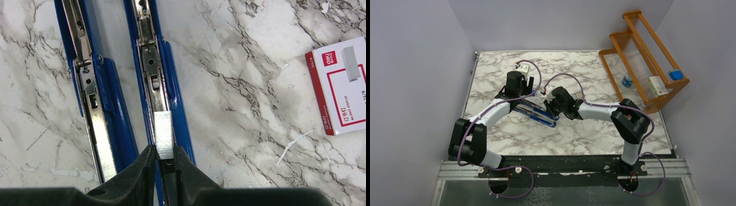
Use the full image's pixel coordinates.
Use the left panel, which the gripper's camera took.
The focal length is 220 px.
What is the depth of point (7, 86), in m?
0.198
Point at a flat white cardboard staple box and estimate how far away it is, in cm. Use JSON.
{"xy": [347, 83], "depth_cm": 16.5}
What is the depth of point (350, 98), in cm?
16.4
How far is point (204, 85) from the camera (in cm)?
18.4
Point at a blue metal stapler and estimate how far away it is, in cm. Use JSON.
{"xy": [121, 116], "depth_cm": 18.0}
